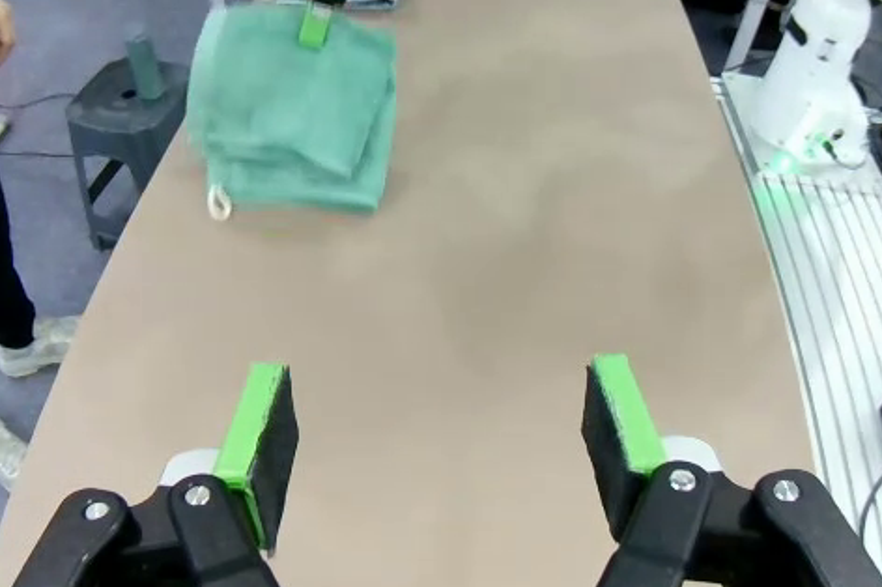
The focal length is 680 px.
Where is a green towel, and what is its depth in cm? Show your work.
Location: (288, 118)
Edges: (189, 101), (395, 111)
Apparent size = sqrt((395 - 189)**2 + (111 - 101)**2) = 206 px
Real size ~ 18.7 cm
Depth = focal length * real size / apparent size = 680 * 18.7 / 206 = 61.7 cm
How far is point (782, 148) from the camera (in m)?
0.906
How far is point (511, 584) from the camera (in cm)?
39.0
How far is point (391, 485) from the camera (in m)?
0.434
